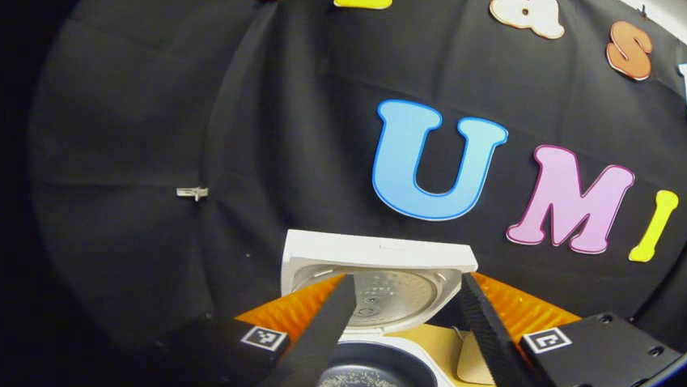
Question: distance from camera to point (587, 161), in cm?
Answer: Around 44.1cm.

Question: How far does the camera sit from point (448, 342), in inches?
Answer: Around 22.2in.

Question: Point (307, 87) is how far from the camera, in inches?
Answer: Around 26.1in.

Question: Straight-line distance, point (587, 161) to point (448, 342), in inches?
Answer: Around 26.7in.

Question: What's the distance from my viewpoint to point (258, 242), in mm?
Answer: Around 792mm.

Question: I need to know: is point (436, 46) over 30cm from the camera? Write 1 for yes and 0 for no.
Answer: 1

